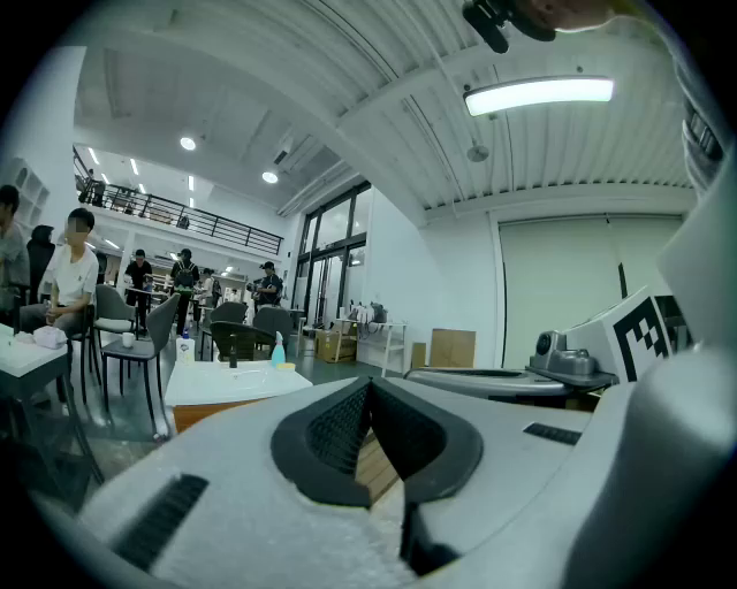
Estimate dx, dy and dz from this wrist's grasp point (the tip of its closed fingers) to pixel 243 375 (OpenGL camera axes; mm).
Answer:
(-634, -383, -609)

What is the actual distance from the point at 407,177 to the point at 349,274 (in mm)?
2660

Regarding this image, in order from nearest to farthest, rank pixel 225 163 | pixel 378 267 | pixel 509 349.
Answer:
1. pixel 509 349
2. pixel 378 267
3. pixel 225 163

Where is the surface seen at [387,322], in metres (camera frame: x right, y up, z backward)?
(0.277, -0.452, -2.342)

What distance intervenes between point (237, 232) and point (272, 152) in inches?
118.26

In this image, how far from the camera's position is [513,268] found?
189.1cm

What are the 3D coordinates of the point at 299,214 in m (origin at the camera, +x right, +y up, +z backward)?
(-2.598, 2.919, -6.167)

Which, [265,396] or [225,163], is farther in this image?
[225,163]

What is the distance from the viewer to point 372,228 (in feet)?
11.68

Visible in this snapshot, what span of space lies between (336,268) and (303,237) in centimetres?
261.7

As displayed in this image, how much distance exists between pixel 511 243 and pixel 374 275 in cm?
230.6

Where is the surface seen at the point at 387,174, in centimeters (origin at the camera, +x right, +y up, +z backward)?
(23.6, 134.9, -179.9)

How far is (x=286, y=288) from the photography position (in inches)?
222.26

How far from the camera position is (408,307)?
107.40 inches

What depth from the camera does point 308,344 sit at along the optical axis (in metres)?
3.80

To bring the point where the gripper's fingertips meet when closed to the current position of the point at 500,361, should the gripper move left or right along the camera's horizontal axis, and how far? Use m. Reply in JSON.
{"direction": "right", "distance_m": 1.628}

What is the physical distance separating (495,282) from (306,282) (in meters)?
4.96

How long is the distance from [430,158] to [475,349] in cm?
241.1

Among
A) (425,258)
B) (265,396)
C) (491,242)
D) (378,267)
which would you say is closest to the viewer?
(265,396)

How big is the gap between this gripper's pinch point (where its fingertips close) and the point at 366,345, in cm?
292.6

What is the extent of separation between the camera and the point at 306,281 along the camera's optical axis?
5.39 meters

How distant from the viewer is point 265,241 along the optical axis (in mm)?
5998

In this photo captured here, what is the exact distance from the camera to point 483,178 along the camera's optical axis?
178.0 centimetres

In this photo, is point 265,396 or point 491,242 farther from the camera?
point 491,242

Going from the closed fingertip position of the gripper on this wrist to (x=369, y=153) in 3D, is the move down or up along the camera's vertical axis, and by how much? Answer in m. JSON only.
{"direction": "up", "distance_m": 1.459}

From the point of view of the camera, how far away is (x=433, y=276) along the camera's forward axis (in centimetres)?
255.1
